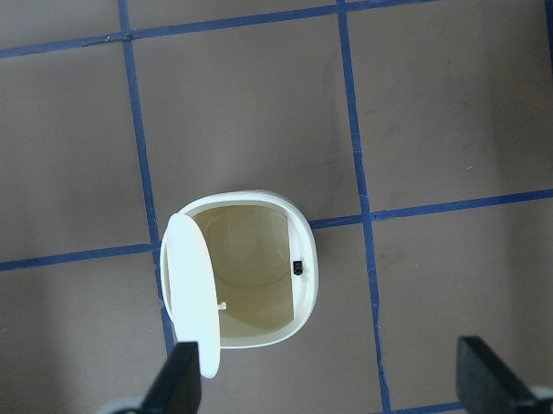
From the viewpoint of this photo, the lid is 35 cm away.
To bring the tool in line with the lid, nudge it left.
